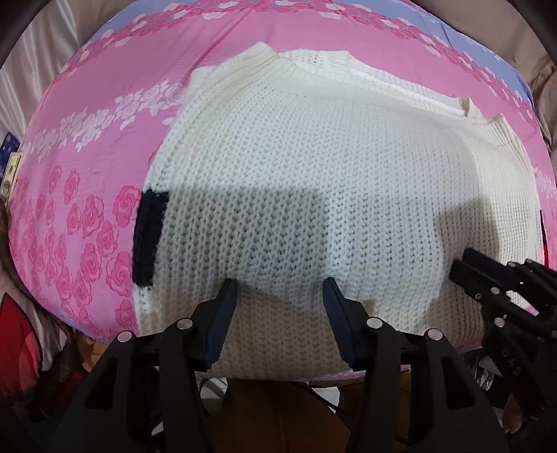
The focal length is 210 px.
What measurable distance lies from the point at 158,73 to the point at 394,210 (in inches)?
11.37

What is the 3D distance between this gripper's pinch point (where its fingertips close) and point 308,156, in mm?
83

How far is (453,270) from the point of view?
0.387ft

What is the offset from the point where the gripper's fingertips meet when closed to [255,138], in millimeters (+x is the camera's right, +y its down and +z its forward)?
(-15, -94, 3)

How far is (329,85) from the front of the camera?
15.9 cm

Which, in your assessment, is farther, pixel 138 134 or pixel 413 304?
pixel 138 134

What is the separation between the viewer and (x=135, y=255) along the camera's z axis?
107mm

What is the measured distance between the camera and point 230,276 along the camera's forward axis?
0.379ft

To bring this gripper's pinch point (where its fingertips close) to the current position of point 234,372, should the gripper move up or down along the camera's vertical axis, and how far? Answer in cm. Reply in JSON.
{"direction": "down", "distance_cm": 5.2}

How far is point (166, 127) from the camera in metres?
0.16

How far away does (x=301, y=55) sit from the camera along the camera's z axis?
163 mm

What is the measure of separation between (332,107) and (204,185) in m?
0.12

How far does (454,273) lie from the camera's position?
11.6cm

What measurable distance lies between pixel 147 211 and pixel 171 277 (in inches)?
1.64

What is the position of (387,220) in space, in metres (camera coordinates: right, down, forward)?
(0.067, -0.005, 0.122)

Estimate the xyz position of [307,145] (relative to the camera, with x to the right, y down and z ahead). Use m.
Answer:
(0.020, -0.055, 0.134)

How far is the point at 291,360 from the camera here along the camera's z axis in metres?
0.11

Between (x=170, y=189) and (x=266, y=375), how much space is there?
0.13 meters

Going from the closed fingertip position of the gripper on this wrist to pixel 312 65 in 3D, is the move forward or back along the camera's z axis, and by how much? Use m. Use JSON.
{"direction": "forward", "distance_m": 0.032}

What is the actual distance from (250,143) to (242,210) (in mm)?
46

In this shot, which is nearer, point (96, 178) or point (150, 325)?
point (150, 325)

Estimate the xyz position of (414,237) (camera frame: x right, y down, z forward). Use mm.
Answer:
(88, 6, 119)

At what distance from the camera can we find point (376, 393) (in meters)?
0.04

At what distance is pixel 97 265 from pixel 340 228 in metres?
0.19
